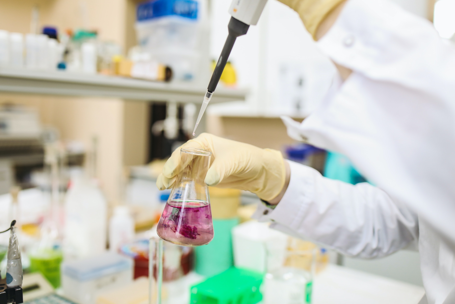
depth of the white plastic bottle @ (84, 219)
[1] 508 millimeters
[2] 134 millimeters
[3] 987 millimeters
[4] 261 millimeters
3

I'm checking: the erlenmeyer flask @ (189, 203) further than 500 millimeters from the camera?
[1] No
[2] Yes
2

distance camera the blue plastic lid @ (97, 266)
[1] 853 millimeters
[2] 1847 millimeters
1

